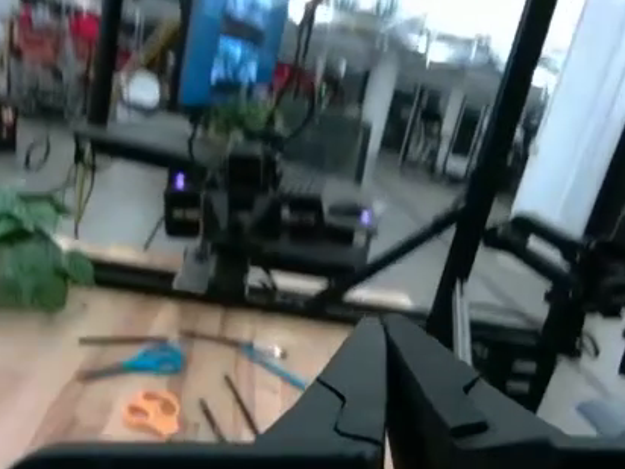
Input: Looking at this photo, what's the depth of the orange scissors near (152, 412)? Roughly is fine. Say it as you would aloud.
Output: Twenty inches
Input: How broad is the orange scissors near (152, 412)? Roughly is fine. Say it as you would aloud.
Output: Two inches
